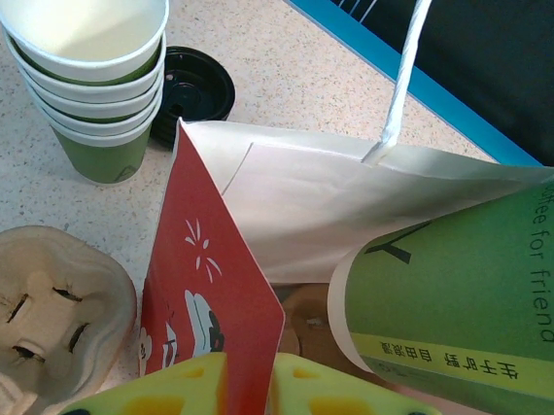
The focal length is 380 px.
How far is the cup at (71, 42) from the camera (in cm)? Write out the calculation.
True span: about 6.8 cm
Edge pixels: (17, 42), (158, 42)
Span in the image = 158 - 17 = 141 px
Depth = focal length * true span / span in the image = 380 * 6.8 / 141 = 18.3 cm
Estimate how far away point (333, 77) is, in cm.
47.1
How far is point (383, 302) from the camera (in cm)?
13.9
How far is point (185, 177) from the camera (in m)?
0.12
